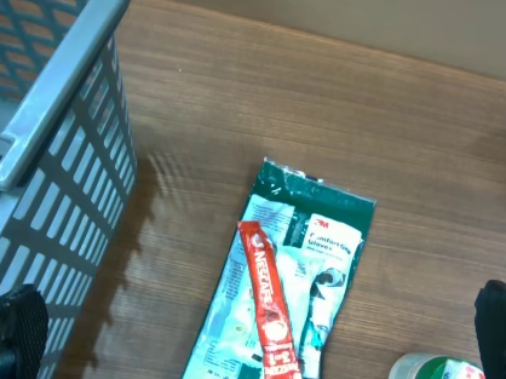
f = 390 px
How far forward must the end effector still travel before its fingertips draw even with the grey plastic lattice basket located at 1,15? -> 29.5cm
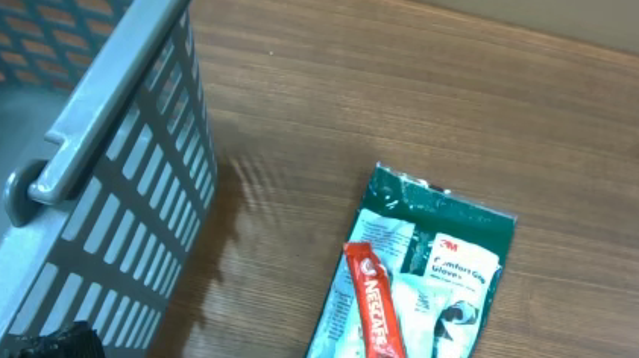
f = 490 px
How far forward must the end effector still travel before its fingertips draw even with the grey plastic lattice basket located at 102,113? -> 8.8cm
